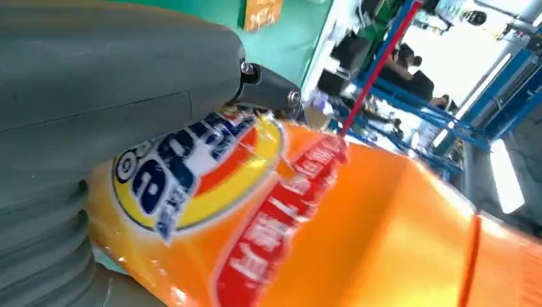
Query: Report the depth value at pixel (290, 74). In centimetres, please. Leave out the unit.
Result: 84.0
